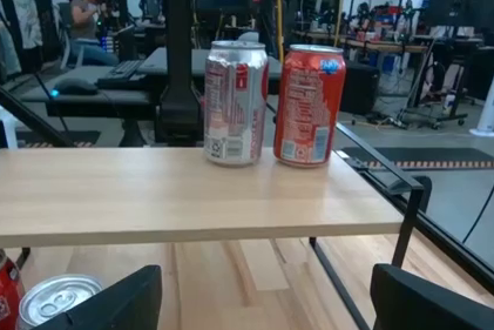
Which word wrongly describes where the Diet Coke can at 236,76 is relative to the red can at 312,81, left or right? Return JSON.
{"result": "right"}
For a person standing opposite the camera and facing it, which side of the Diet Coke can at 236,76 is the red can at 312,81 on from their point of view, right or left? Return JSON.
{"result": "left"}
